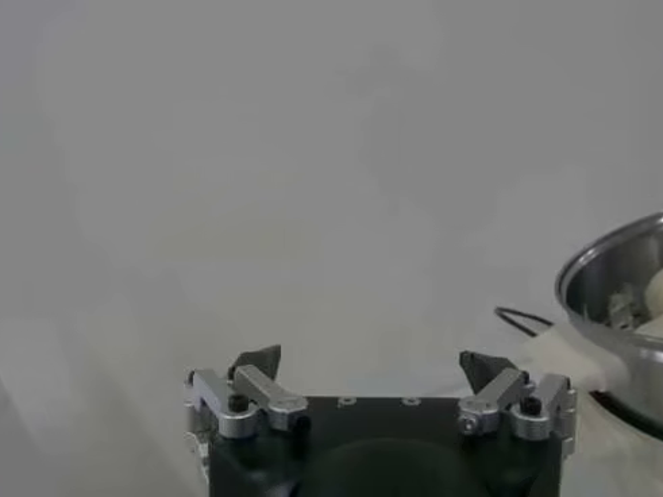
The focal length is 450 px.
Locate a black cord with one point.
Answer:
(515,318)

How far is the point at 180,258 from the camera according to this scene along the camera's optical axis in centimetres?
68.5

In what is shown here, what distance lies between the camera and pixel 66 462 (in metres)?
0.754

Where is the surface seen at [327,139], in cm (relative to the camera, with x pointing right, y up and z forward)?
(-0.5, 15.5, 63.8)

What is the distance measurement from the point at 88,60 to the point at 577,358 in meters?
0.703

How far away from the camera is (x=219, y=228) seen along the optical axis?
67.3cm

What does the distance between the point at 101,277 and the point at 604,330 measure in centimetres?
67.3

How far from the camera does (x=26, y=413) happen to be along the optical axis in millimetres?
742

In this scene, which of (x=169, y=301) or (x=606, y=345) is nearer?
(x=606, y=345)

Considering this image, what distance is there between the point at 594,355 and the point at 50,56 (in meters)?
0.755

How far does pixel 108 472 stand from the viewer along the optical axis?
75.6 cm

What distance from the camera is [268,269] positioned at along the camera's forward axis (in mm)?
680

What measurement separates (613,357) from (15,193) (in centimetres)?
78.1

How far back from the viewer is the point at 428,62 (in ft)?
2.000

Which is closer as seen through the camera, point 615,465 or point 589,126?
point 615,465

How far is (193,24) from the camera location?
24.56 inches

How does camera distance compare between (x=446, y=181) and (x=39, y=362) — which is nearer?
(x=446, y=181)

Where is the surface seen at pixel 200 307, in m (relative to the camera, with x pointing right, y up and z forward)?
(-0.203, -0.091, 0.697)
